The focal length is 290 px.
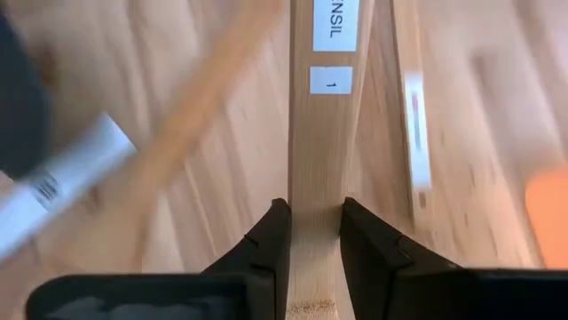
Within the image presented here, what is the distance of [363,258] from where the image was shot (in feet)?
0.244

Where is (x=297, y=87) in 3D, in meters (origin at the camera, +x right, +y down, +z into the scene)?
(0.002, -0.021, 0.083)

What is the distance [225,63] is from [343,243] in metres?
0.148

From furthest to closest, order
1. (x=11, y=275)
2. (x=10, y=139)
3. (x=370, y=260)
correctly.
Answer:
(x=11, y=275) → (x=10, y=139) → (x=370, y=260)

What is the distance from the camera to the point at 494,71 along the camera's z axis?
0.648 ft

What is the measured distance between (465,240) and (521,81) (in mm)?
116

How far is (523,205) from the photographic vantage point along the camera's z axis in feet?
0.619

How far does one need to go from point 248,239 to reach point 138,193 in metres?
0.141

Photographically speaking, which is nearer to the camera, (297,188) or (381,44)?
(297,188)

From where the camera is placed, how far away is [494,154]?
19.2 cm

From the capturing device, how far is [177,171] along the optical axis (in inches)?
7.45

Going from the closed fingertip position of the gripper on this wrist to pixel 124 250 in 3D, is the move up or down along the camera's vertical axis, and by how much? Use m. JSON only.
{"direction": "down", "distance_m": 0.039}

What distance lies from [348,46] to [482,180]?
167mm

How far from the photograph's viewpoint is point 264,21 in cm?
19.5

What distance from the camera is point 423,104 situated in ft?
0.636

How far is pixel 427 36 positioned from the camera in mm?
200

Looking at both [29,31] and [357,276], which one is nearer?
[357,276]

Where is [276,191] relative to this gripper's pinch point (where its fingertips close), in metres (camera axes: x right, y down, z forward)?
(-0.019, 0.003, 0.082)

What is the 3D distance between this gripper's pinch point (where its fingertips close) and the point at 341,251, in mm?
20

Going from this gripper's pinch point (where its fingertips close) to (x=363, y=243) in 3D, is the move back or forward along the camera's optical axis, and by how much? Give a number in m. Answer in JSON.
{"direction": "back", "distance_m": 0.035}

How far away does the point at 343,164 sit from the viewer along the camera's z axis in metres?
0.093

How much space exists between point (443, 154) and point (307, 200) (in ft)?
0.452

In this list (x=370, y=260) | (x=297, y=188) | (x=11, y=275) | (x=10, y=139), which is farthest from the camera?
(x=11, y=275)

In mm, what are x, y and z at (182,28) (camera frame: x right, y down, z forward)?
(-77, -93, 203)

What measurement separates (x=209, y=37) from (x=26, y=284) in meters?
0.206

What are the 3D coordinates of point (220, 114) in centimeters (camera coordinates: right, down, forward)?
(-4.7, -3.1, 19.7)
